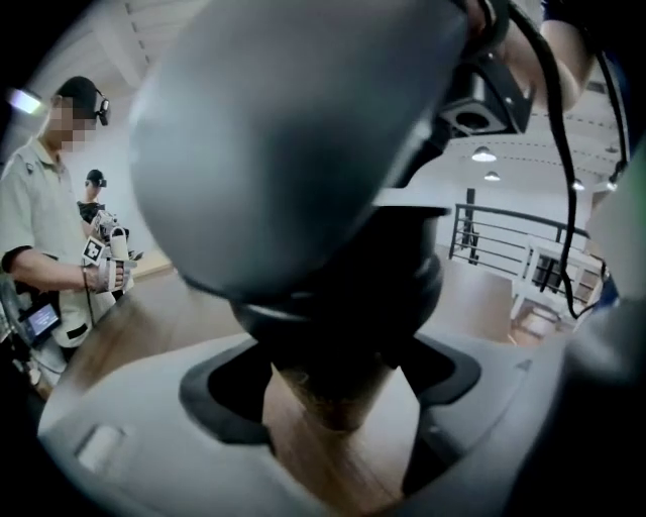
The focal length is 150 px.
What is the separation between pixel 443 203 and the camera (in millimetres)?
3532

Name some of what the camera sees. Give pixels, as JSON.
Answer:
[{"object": "cup", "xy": [332, 390]}]

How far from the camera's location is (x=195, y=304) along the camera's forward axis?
0.300 meters

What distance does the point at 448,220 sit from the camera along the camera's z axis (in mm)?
3047

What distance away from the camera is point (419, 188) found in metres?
2.880

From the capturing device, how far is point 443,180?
3.360 metres
